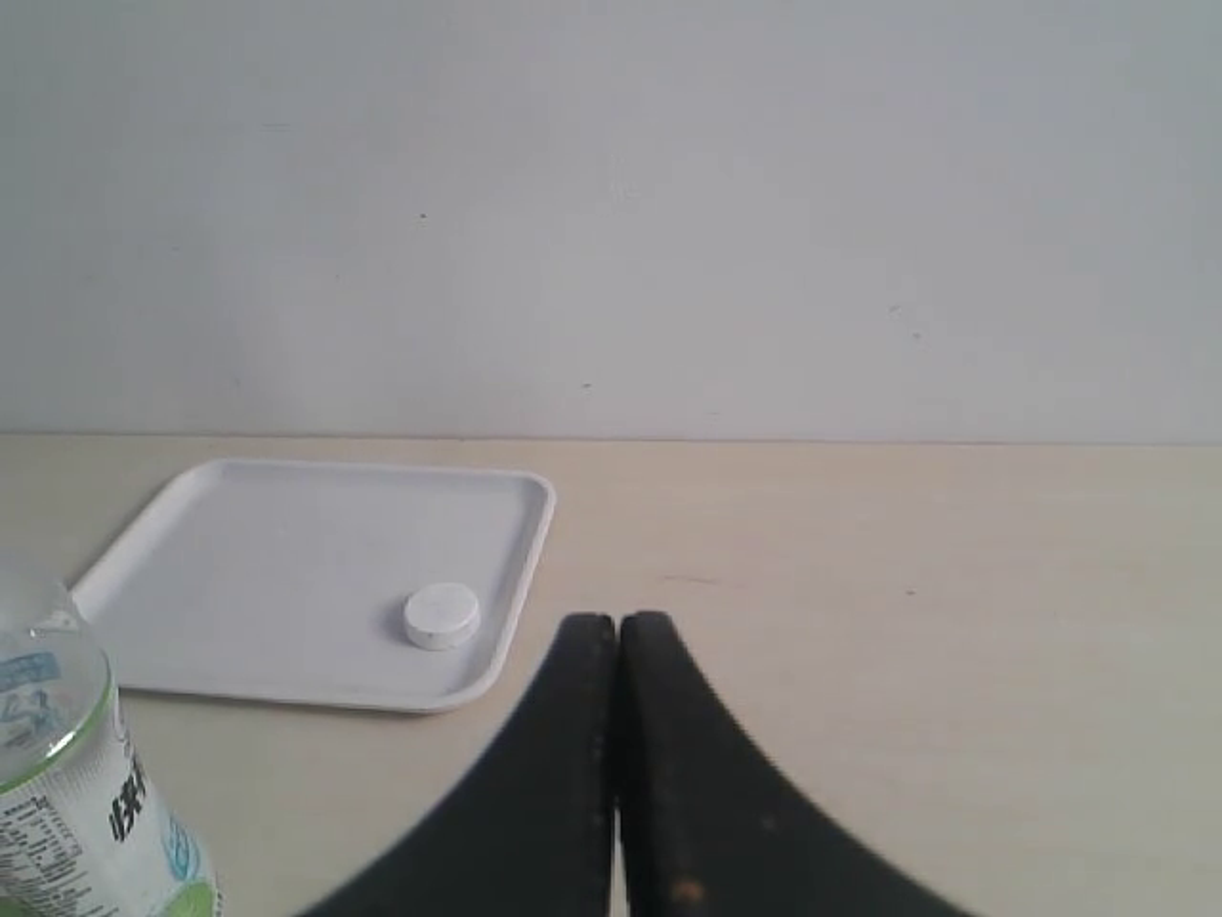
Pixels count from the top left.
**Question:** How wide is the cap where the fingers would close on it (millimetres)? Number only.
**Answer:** 42

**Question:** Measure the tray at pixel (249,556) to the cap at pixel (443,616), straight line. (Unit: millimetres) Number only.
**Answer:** 149

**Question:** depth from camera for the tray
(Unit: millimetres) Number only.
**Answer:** 573

